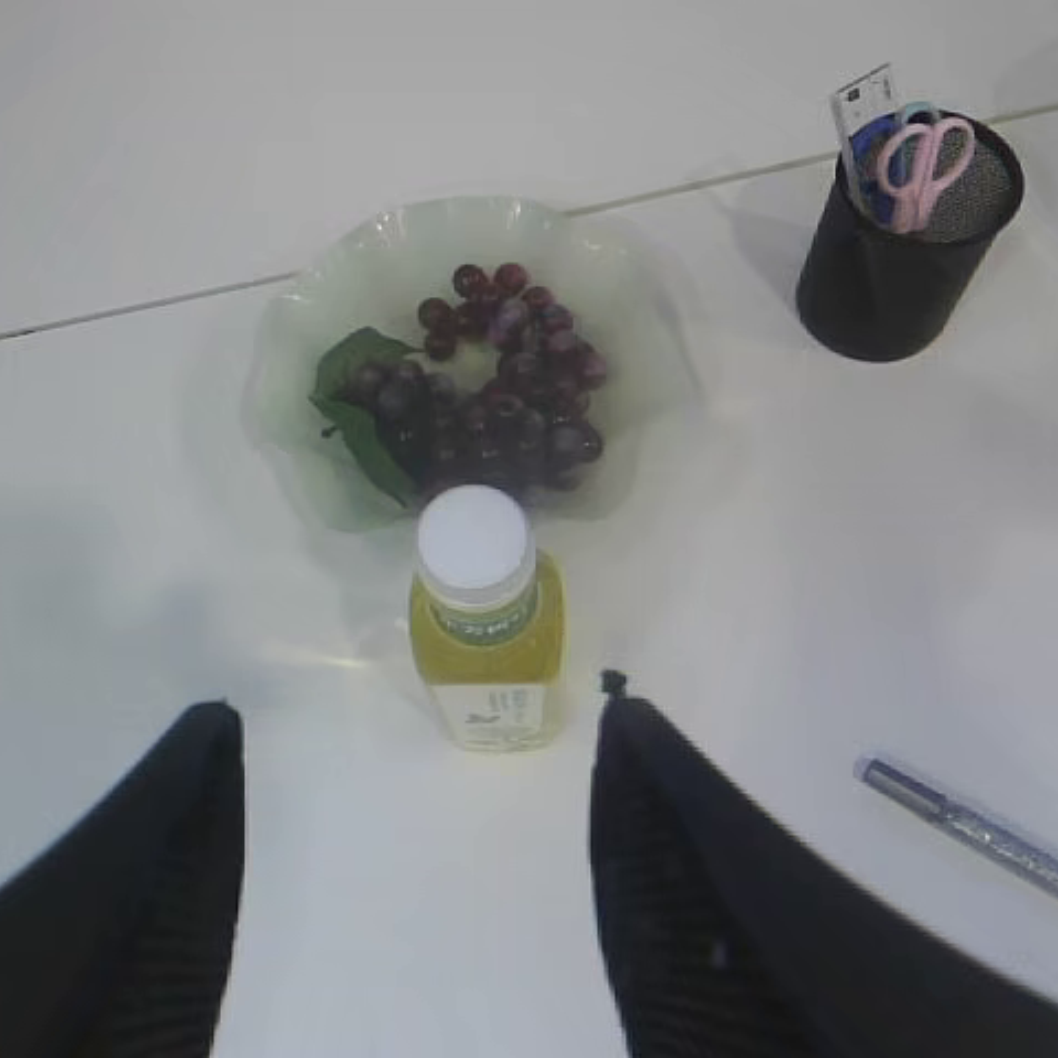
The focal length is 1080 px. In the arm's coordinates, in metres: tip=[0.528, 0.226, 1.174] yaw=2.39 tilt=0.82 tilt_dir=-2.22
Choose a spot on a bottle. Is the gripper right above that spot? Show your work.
Bottle: pixel (486, 600)
Where the gripper would land: (506, 960)
Gap right in the picture ≈ 0.001 m
Gap up in the picture ≈ 0.101 m
Picture right, in the arm's axes = (cos(yaw), sin(yaw)) = (cos(2.39), sin(2.39)) = (-0.731, 0.683)
Picture up, in the arm's axes = (-sin(yaw), cos(yaw)) = (-0.683, -0.731)
Move = gap right × picture right + gap up × picture up = 0.001 × (-0.731, 0.683) + 0.101 × (-0.683, -0.731) = (-0.070, -0.073) m
Target = tip + move = (0.528, 0.226) + (-0.070, -0.073) = (0.458, 0.153) m
Length of the move = √((-0.070)² + (-0.073)²) = 0.101 m
Lined up (within 0.02 m)? 0.101 ≥ 0.02, so no
